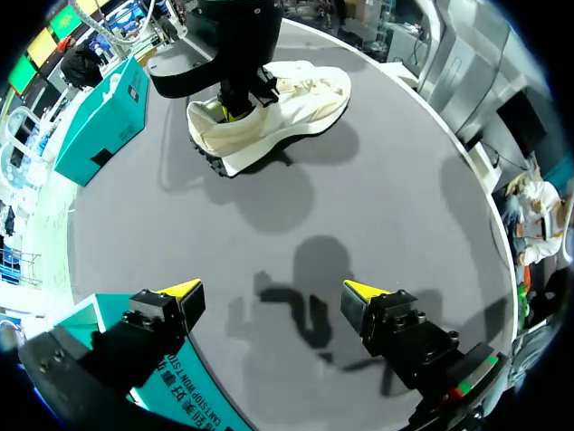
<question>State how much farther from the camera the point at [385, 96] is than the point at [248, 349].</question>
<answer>Around 4.1in</answer>
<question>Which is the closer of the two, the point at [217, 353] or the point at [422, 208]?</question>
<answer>The point at [217, 353]</answer>
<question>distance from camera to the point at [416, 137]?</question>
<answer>Around 11.2in</answer>
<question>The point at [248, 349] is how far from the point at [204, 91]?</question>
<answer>Around 20.6in</answer>
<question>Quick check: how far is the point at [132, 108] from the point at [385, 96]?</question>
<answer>Around 23.5in</answer>
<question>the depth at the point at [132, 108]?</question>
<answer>Around 11.8in</answer>
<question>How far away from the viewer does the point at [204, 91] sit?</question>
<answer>Around 14.1in</answer>
